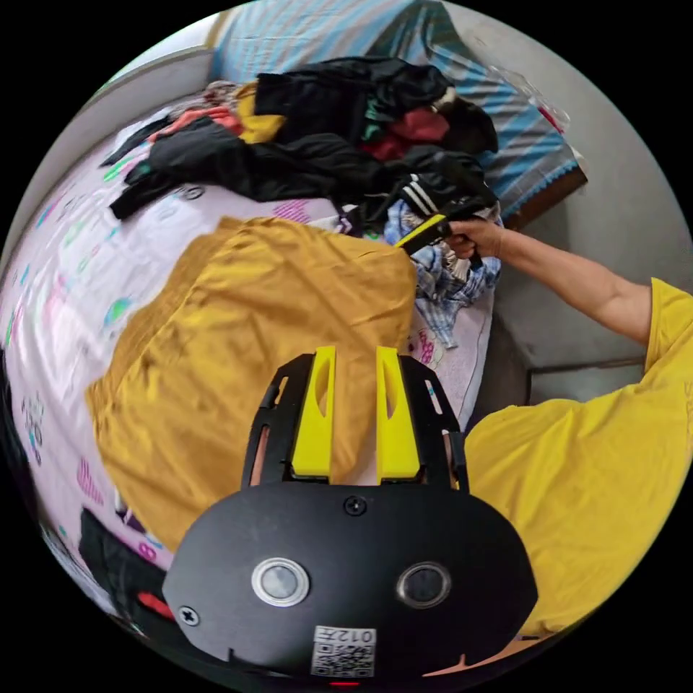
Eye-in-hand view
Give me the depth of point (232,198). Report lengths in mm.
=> around 482 millimetres
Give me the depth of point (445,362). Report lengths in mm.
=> around 627 millimetres
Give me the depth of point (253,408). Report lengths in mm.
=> around 349 millimetres
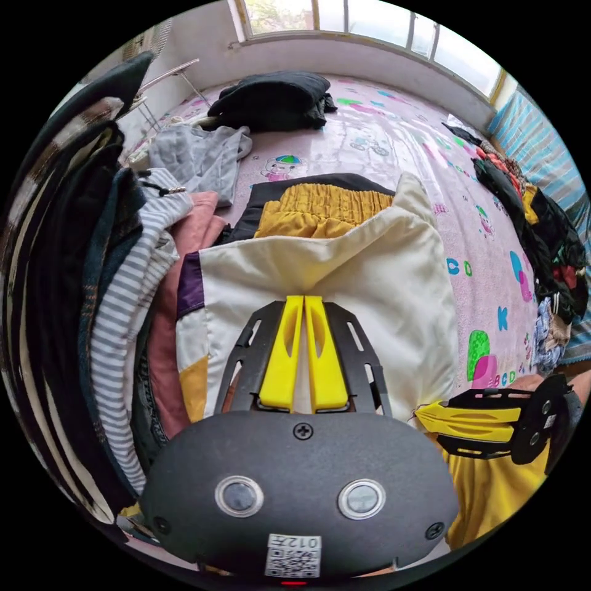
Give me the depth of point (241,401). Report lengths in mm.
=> around 60 millimetres
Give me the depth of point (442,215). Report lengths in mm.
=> around 496 millimetres
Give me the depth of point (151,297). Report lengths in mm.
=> around 187 millimetres
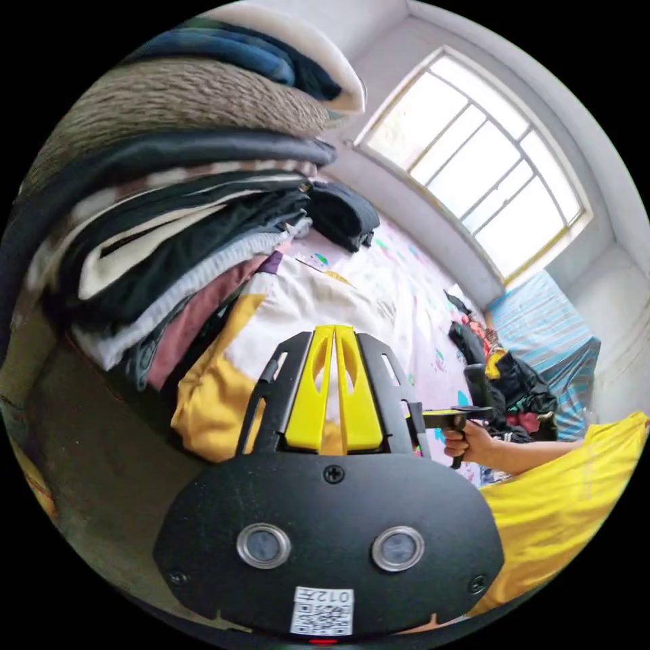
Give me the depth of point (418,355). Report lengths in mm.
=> around 1037 millimetres
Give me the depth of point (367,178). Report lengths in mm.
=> around 2456 millimetres
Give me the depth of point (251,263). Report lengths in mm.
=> around 428 millimetres
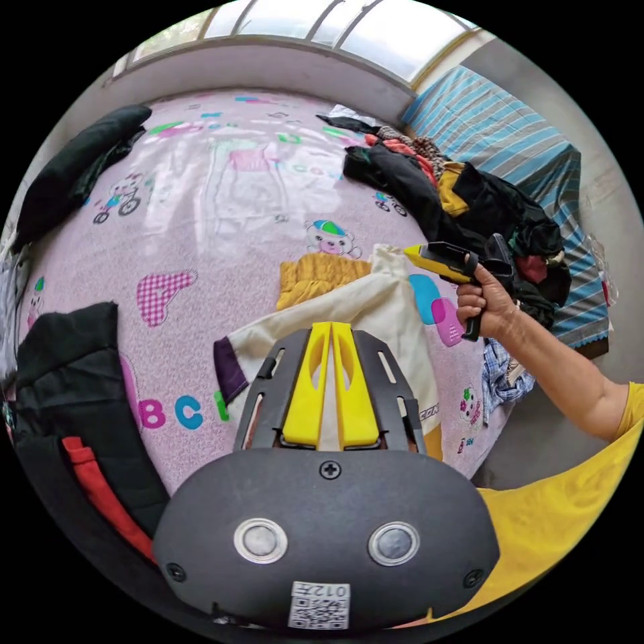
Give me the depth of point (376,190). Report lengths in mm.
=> around 690 millimetres
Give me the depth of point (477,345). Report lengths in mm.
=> around 684 millimetres
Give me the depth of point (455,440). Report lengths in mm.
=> around 488 millimetres
